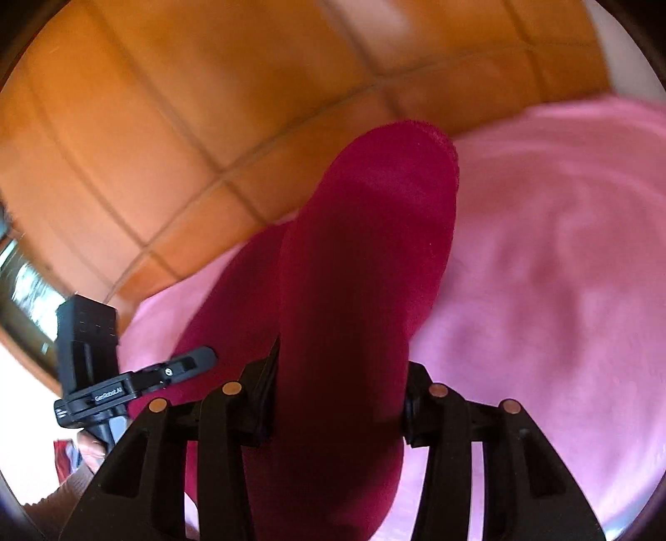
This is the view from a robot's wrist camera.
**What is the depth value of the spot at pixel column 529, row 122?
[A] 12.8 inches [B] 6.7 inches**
A

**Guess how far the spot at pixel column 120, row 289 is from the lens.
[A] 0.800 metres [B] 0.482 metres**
A

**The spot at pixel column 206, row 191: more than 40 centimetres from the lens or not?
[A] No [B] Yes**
B

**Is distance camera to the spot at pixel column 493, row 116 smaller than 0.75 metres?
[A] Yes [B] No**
A

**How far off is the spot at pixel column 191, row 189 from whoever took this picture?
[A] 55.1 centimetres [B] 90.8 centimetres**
A

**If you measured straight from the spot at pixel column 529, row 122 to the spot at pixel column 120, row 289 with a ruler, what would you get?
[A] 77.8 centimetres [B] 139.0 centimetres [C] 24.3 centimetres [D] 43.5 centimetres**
B

